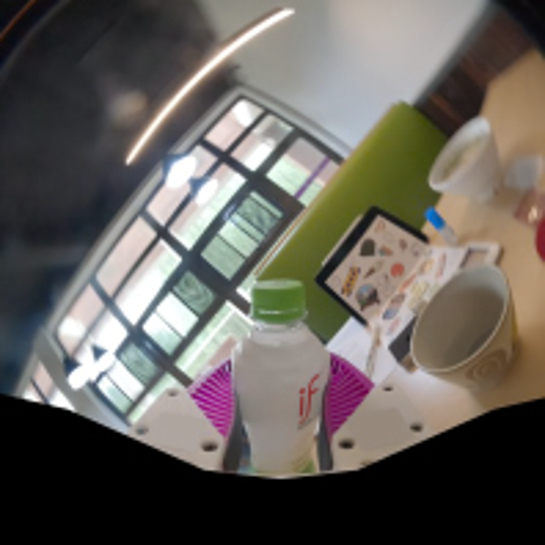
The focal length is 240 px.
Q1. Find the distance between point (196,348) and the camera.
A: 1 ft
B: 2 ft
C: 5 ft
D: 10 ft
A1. D

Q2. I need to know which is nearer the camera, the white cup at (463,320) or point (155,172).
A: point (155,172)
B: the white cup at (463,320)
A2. B

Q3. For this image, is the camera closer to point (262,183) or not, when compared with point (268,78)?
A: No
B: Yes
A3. A

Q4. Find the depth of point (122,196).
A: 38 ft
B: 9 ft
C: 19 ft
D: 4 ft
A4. B

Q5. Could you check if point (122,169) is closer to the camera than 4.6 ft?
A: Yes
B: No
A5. B

